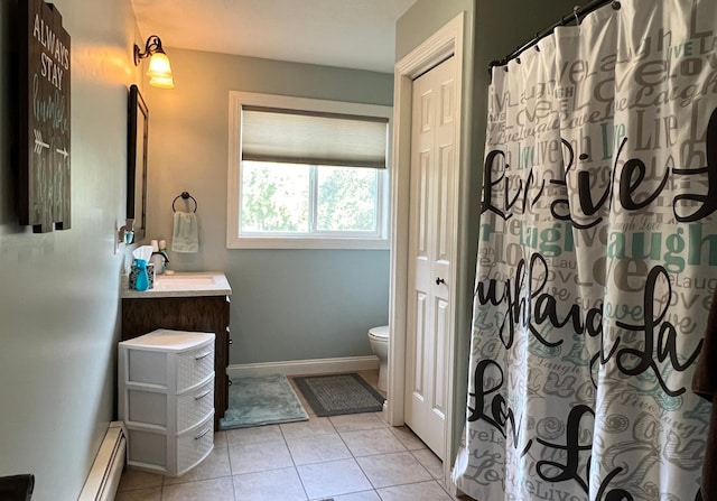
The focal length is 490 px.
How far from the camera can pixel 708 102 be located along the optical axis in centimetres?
121

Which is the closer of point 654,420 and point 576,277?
point 654,420

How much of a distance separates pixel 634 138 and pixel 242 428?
2461 mm

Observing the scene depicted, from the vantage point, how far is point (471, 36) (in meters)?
2.14

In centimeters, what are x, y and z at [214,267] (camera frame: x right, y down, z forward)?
(-106, 12, 362)

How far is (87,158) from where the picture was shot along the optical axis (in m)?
1.78

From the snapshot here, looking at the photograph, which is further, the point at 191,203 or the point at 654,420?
the point at 191,203

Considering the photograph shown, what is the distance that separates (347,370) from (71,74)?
9.78 feet

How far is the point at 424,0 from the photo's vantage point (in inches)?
101

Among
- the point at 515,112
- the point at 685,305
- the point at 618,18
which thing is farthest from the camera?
the point at 515,112

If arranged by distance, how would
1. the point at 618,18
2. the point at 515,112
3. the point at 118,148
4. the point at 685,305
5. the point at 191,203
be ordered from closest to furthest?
the point at 685,305 < the point at 618,18 < the point at 515,112 < the point at 118,148 < the point at 191,203

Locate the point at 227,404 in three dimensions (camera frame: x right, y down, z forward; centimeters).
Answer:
(-82, 97, 310)

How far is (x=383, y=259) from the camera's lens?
4055 millimetres

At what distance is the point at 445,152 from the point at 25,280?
185 centimetres

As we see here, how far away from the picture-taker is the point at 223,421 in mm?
2904

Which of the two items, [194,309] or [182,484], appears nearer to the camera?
[182,484]

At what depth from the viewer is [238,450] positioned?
2.60m

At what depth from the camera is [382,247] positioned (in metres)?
4.03

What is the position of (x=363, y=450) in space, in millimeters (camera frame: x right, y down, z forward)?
(27, 1059, 2615)

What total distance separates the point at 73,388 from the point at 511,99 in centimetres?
191

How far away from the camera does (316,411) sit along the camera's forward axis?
10.3 ft

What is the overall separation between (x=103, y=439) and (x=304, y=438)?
3.36 ft

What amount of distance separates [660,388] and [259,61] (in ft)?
10.9
